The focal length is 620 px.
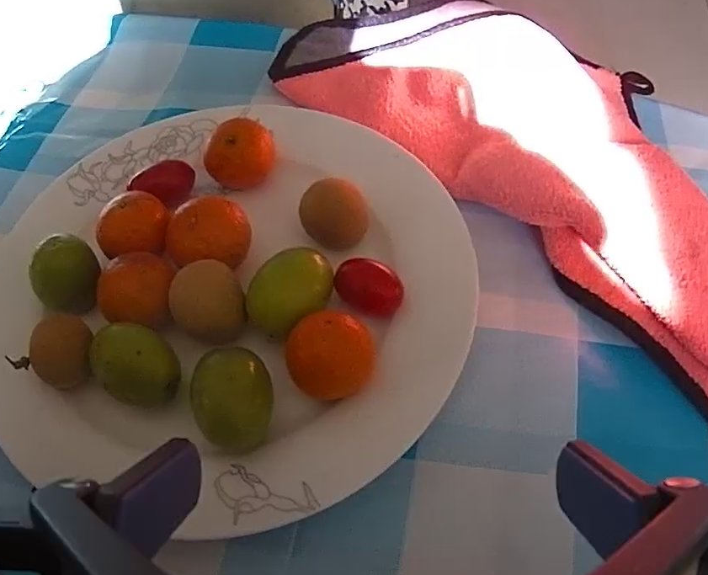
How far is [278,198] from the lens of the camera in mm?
270

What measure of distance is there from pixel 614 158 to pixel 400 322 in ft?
0.361

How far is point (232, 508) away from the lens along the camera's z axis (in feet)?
0.603

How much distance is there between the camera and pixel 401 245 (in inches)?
9.71

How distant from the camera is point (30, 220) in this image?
0.854 ft

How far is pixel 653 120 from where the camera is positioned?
0.307 m

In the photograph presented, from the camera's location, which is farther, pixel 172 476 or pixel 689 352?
pixel 689 352

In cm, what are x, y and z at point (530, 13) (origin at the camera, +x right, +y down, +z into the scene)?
(29.1, -45.8, 94.7)

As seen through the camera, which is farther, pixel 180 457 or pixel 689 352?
pixel 689 352

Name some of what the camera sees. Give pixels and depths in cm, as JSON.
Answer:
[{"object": "pink towel", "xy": [598, 190], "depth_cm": 23.3}, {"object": "white plate", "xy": [429, 241], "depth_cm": 24.5}]

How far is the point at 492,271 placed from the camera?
0.251m

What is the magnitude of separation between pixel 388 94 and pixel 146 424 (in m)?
0.191

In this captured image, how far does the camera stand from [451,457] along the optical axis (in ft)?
0.680

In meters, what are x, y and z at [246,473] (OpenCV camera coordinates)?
(-0.035, 0.059, 0.193)

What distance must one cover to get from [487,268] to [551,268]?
2.7 centimetres

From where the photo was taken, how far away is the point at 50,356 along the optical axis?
0.207 metres

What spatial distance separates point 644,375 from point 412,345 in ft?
0.303

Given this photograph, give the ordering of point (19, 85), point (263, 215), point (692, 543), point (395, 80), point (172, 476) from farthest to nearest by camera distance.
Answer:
1. point (19, 85)
2. point (395, 80)
3. point (263, 215)
4. point (172, 476)
5. point (692, 543)
